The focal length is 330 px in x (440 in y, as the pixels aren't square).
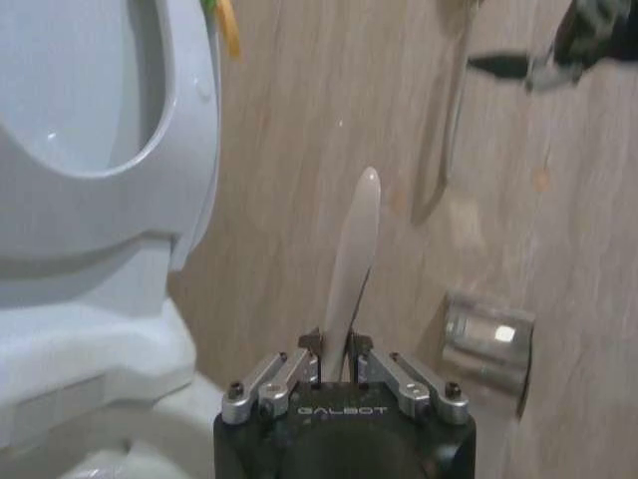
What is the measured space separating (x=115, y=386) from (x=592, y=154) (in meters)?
0.789

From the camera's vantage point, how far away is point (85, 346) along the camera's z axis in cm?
34.1

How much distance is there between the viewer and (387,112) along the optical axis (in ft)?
2.298

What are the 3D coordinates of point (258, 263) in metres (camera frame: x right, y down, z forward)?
(-0.161, 0.039, 0.787)

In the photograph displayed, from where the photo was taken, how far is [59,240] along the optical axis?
307 mm

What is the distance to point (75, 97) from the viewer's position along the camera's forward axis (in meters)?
0.354

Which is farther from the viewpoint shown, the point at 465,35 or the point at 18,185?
the point at 465,35

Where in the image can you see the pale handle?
[354, 263]

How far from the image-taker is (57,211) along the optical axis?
29.5cm

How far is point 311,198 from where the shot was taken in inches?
29.41

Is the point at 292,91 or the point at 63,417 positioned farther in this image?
the point at 292,91

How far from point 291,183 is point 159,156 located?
403 millimetres

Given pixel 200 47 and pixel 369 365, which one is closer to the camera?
pixel 369 365

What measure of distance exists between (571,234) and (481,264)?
6.15 inches

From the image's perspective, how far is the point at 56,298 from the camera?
0.338 meters

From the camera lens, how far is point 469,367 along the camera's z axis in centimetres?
54.0

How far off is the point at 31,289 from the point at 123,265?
0.089 meters

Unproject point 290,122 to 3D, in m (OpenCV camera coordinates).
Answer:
(-0.082, -0.215, 0.771)
